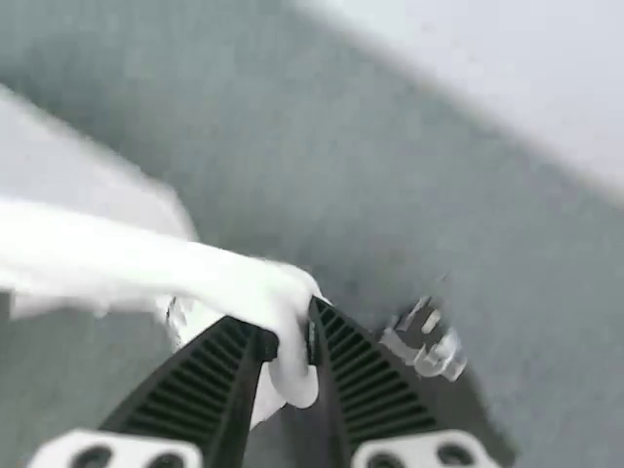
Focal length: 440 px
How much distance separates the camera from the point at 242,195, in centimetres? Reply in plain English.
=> Measured from the camera, the point at 242,195 is 38.7 centimetres away.
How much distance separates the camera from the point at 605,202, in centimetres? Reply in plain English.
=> Measured from the camera, the point at 605,202 is 58.5 centimetres away.
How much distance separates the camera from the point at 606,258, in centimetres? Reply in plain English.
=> Measured from the camera, the point at 606,258 is 55.1 centimetres away.
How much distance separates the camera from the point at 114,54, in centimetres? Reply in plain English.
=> Measured from the camera, the point at 114,54 is 37.9 centimetres away.
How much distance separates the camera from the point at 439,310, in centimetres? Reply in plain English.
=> Measured from the camera, the point at 439,310 is 43.2 centimetres away.
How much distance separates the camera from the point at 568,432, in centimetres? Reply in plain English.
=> Measured from the camera, the point at 568,432 is 44.4 centimetres away.
